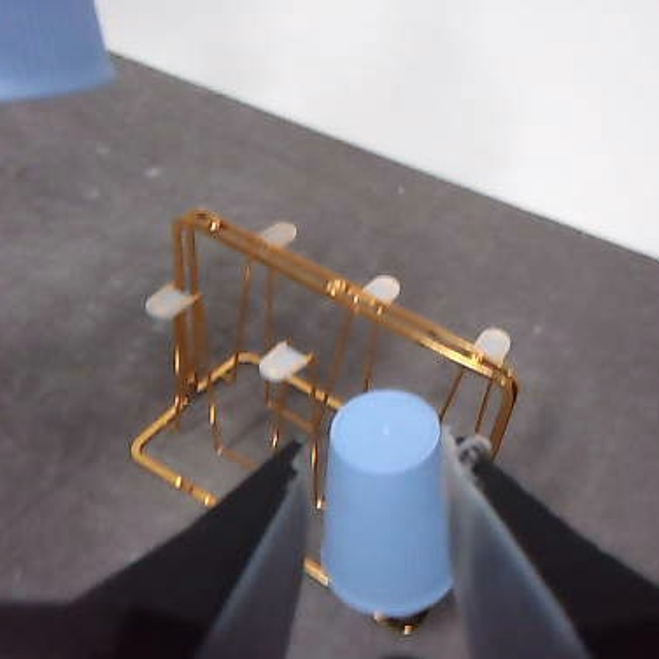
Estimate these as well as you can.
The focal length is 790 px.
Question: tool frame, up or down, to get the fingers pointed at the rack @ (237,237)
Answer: It's down.

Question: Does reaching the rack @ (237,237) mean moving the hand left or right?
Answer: I'm going with left.

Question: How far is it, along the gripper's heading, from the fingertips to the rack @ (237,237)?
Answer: The rack @ (237,237) is 354 mm ahead.

